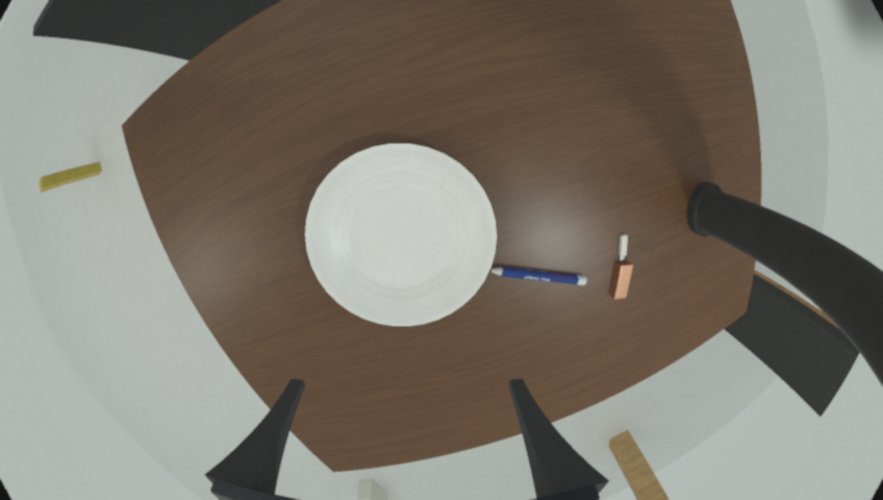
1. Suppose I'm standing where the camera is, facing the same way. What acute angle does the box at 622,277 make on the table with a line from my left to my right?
~88°
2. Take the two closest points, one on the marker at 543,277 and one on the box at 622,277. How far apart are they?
~55 mm
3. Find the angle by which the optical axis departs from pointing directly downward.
~21°
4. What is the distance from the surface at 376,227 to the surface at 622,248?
~331 mm
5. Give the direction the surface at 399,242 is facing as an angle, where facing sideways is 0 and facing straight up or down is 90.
~90°
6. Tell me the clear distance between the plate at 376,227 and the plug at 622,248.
~191 mm
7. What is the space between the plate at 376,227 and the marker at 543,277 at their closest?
~18 mm
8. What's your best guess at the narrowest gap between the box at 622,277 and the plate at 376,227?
~197 mm
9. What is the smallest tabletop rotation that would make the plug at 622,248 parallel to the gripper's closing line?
~81°
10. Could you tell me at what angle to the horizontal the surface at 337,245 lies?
~22°
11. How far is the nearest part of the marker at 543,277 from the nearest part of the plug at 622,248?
~61 mm
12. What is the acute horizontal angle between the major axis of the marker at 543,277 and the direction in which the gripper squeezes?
~9°
